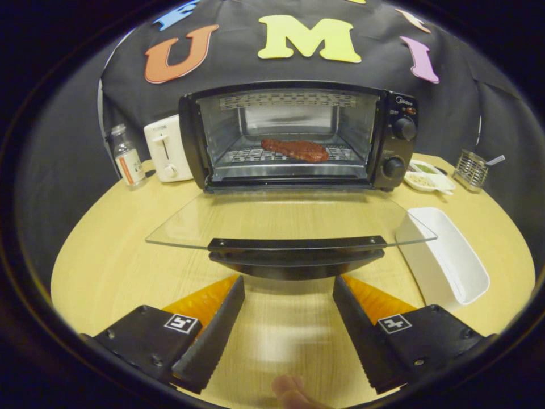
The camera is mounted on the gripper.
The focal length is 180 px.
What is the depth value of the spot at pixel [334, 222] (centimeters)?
From where the picture was taken, the spot at pixel [334, 222] is about 22.7 cm away.
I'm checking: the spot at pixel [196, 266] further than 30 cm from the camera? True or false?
false
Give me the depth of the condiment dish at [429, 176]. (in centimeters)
In this image, the depth of the condiment dish at [429, 176] is roughly 30.0 cm.
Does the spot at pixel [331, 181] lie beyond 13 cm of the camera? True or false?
true
